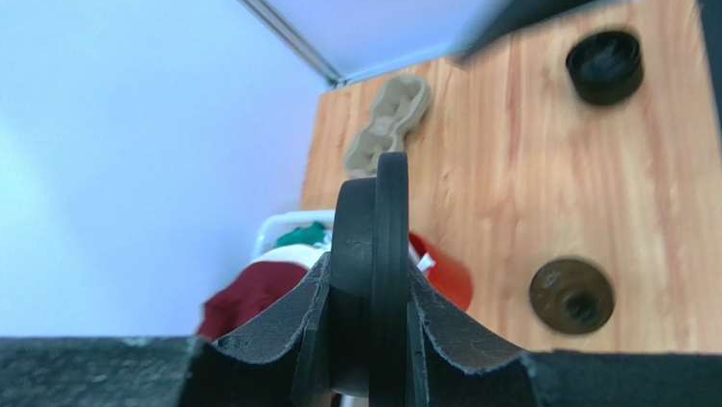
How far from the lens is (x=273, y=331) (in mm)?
79

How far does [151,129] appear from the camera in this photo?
2.107 feet

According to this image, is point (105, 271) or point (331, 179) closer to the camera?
point (105, 271)

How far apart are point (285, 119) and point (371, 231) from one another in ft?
2.67

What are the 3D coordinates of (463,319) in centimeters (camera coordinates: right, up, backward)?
(2.2, -2.5, -8.7)

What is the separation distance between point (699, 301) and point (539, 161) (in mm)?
270

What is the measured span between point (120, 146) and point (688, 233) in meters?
0.76

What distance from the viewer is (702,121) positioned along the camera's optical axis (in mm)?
523

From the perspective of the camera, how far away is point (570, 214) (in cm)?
57.4

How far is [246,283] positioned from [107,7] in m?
0.45

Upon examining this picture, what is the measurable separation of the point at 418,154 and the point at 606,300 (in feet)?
1.33

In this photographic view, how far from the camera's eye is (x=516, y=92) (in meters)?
0.69

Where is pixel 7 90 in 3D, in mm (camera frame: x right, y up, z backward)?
(-422, 134, -502)

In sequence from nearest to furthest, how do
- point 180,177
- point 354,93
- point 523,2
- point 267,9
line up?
1. point 523,2
2. point 180,177
3. point 267,9
4. point 354,93

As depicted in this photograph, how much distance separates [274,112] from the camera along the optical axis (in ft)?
2.82

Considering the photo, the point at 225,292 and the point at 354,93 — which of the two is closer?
the point at 225,292

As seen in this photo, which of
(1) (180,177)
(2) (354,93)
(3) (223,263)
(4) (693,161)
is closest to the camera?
(4) (693,161)

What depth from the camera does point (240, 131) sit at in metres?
0.78

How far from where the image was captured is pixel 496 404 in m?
0.04

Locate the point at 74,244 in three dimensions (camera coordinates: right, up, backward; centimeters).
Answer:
(-37.2, -5.3, -54.0)

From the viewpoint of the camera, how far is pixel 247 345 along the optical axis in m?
0.07

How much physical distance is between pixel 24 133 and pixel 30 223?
0.358 feet
